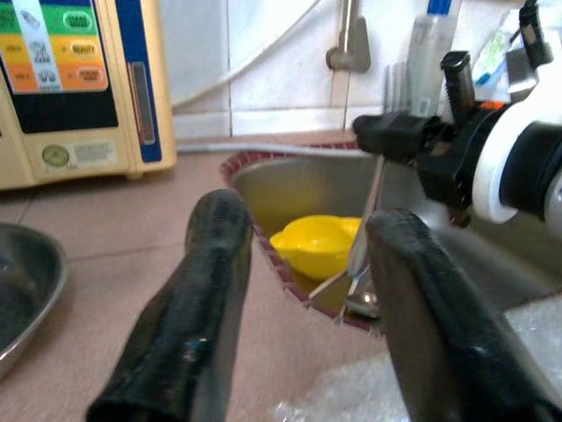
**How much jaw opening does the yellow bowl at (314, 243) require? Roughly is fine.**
9 centimetres

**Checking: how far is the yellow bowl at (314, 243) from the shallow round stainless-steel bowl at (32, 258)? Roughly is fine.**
34 centimetres

